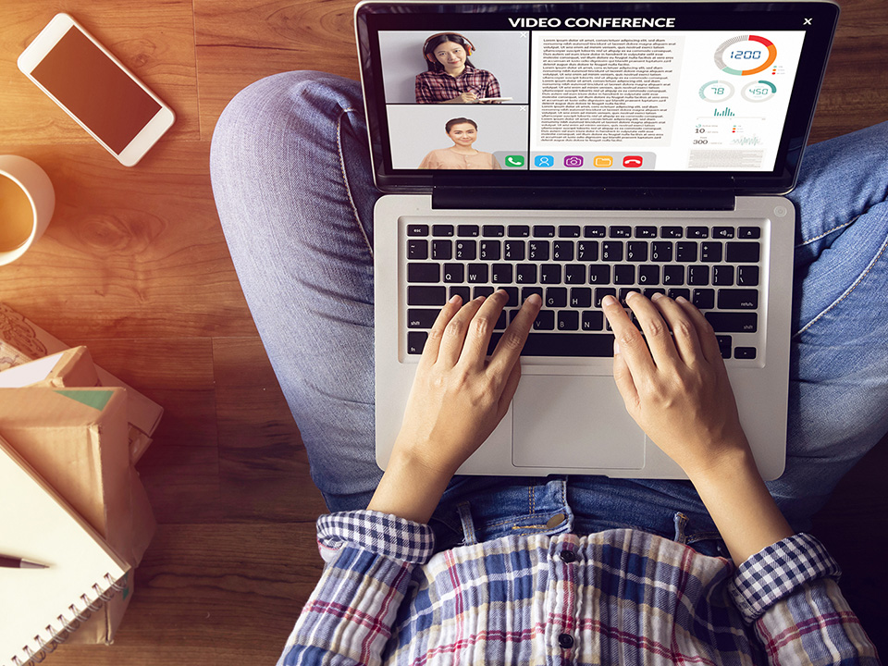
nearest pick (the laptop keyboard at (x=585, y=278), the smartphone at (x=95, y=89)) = laptop keyboard
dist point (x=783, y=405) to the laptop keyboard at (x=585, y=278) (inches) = 6.6
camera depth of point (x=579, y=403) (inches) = 22.2
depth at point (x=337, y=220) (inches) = 22.9
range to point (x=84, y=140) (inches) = 28.1
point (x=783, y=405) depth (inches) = 21.8
